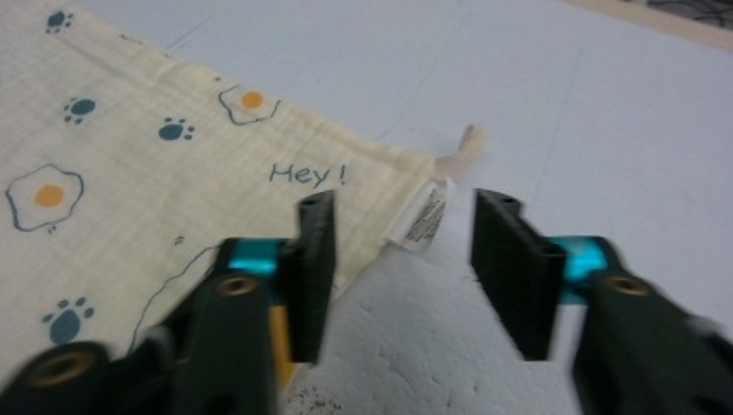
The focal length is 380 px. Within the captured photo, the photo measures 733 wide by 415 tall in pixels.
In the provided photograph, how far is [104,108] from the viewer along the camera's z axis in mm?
178

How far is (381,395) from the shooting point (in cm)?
11.7

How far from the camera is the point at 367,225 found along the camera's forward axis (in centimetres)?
15.0

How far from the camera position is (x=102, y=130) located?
0.170 metres

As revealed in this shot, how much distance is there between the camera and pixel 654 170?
17.5 centimetres

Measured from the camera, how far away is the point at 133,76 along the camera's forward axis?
191 millimetres

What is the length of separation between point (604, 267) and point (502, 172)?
102 millimetres

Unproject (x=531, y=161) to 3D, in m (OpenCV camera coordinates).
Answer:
(0.077, -0.021, 0.173)

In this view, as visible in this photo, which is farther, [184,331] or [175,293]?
[175,293]

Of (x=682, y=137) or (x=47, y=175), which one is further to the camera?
(x=682, y=137)

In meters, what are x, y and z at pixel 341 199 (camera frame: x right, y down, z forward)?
(-0.010, -0.003, 0.156)

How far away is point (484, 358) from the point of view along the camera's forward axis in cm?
12.4

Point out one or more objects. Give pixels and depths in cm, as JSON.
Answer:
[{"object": "cloth", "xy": [172, 173], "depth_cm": 15.9}]

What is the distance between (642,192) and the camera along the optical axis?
0.167 meters

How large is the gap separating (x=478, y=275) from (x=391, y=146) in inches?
3.47

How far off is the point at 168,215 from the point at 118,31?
136mm

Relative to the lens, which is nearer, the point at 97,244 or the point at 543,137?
the point at 97,244

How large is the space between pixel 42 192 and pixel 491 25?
25.1cm
